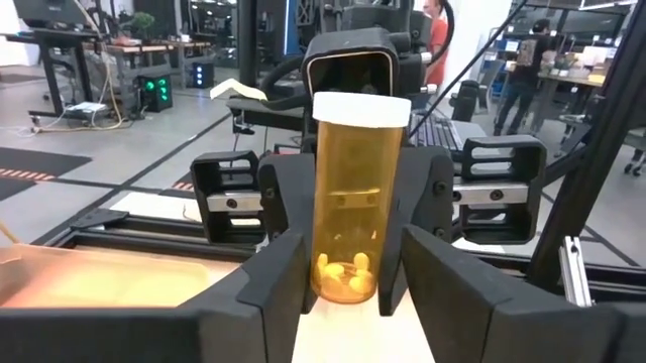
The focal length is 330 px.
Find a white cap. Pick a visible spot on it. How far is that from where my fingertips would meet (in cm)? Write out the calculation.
Where the fingertips would meet: at (356, 241), depth ≈ 11.0 cm
White cap: at (359, 110), depth ≈ 8.0 cm
Forward = object depth - fingertip depth = 8.0 - 11.0 = -3.0 cm
Right of the fingertips ≈ -0.2 cm
Down from the fingertips ≈ -3.7 cm
Distance = √(forward² + right² + down²) = √((-3.0)² + (-0.2)² + (-3.7)²) = 4.8 cm
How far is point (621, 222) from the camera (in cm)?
263.1
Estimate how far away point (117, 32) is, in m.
3.851
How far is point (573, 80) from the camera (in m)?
4.142
